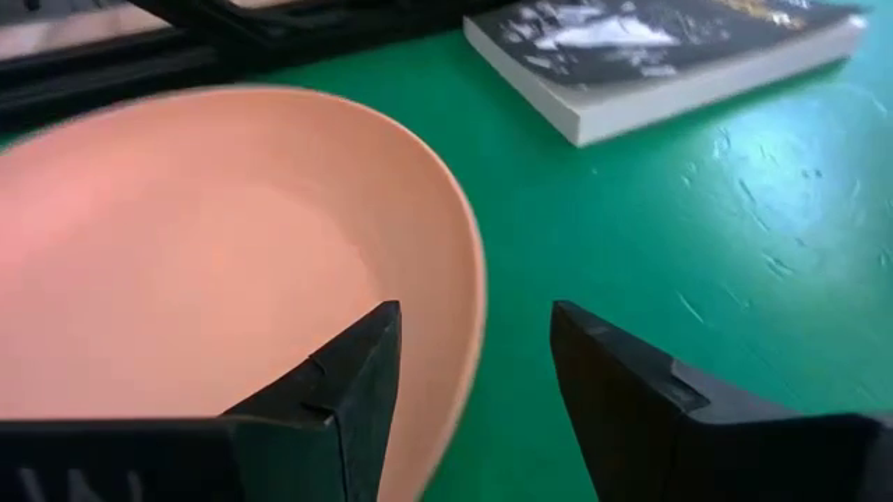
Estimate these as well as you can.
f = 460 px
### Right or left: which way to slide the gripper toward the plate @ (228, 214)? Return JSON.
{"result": "left"}

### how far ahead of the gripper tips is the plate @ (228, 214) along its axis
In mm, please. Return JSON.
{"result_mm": 119}

